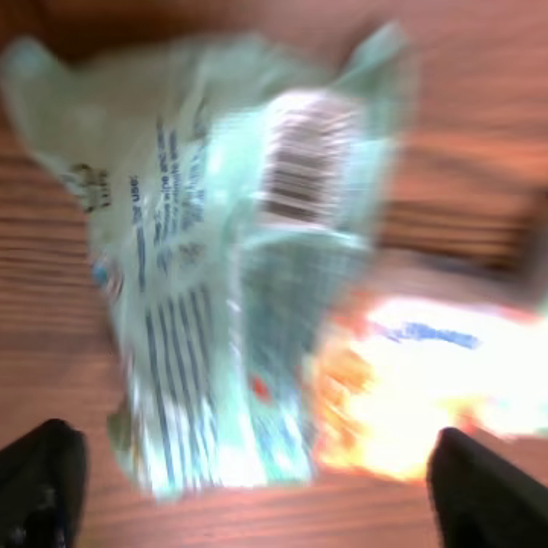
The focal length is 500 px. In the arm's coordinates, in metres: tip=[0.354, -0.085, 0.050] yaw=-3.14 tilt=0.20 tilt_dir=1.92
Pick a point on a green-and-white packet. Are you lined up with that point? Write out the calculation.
Green-and-white packet: at (213, 143)
Going straight down, the gripper lands at: (244, 368)
Offset right in the picture ≈ -0.005 m
Offset up in the picture ≈ 0.049 m
Picture right, in the arm's axes = (cos(yaw), sin(yaw)) = (cos(-3.14), sin(-3.14)) = (-1.000, -0.002)
Picture up, in the arm's axes = (-sin(yaw), cos(yaw)) = (0.002, -1.000)
Move = offset right × picture right + offset up × picture up = -0.005 × (-1.000, -0.002) + 0.049 × (0.002, -1.000) = (0.005, -0.049) m
Goal = tip + move = (0.354, -0.085) + (0.005, -0.049) = (0.359, -0.134) m
Length of the move = √(0.005² + (-0.049)²) = 0.049 m
Lined up (within 0.02 m)? 0.049 ≥ 0.02, so no
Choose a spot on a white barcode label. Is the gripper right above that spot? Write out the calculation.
White barcode label: at (315, 116)
Going straight down, the gripper lands at: (244, 368)
Offset right in the picture ≈ 0.014 m
Offset up in the picture ≈ 0.054 m
Picture right, in the arm's axes = (cos(yaw), sin(yaw)) = (cos(-3.14), sin(-3.14)) = (-1.000, -0.002)
Picture up, in the arm's axes = (-sin(yaw), cos(yaw)) = (0.002, -1.000)
Move = offset right × picture right + offset up × picture up = 0.014 × (-1.000, -0.002) + 0.054 × (0.002, -1.000) = (-0.014, -0.054) m
Goal = tip + move = (0.354, -0.085) + (-0.014, -0.054) = (0.340, -0.139) m
Length of the move = √((-0.014)² + (-0.054)²) = 0.056 m
Lined up (within 0.02 m)? 0.056 ≥ 0.02, so no
